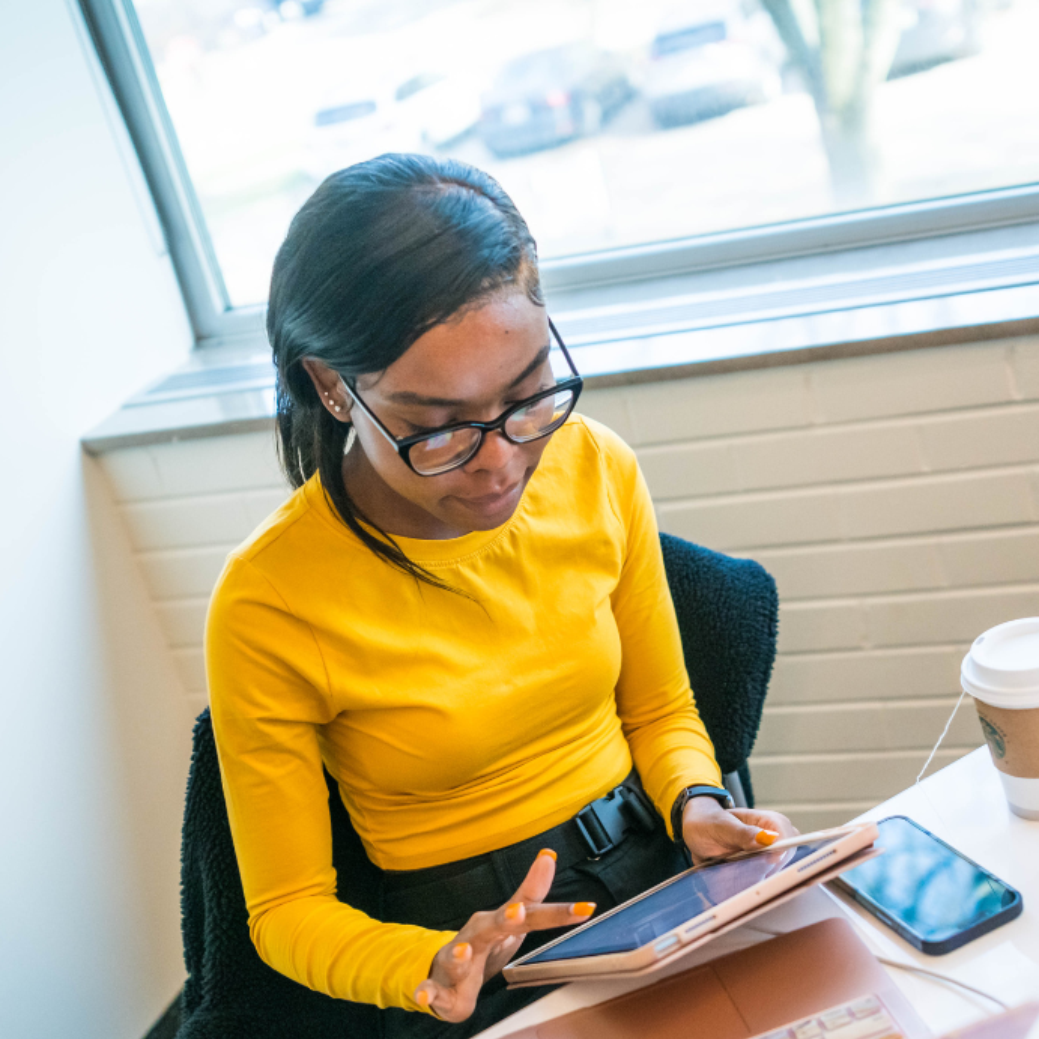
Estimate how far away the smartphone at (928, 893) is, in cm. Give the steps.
Edge pixels: (878, 822), (1015, 917)
True size across the line of sight ≈ 12.2 cm
Size in the image = sqrt((1015 - 878)^2 + (917 - 822)^2) = 167 px
Focal length ≈ 1230 px
Depth = focal length * true size / size in the image = 1230 * 12.2 / 167 = 89.9 cm
